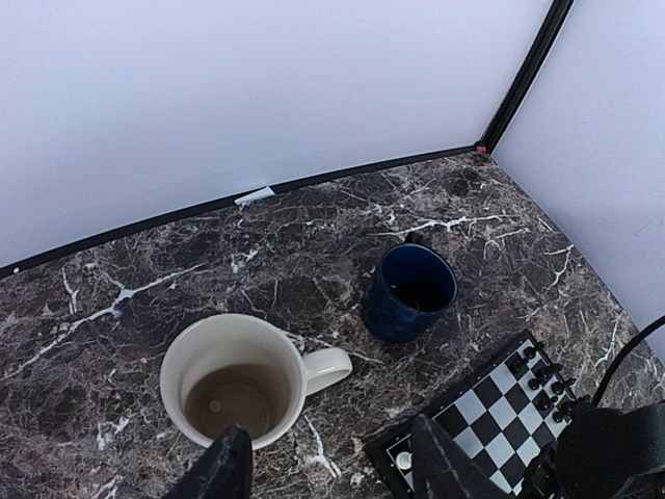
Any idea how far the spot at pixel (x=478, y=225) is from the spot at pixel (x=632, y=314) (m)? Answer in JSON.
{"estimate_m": 0.431}
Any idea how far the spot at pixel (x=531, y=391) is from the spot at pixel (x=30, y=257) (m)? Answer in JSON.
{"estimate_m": 0.671}
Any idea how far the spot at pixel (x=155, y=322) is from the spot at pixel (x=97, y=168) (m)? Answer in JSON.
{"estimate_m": 0.192}
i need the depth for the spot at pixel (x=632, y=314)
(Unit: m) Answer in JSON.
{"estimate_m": 0.551}
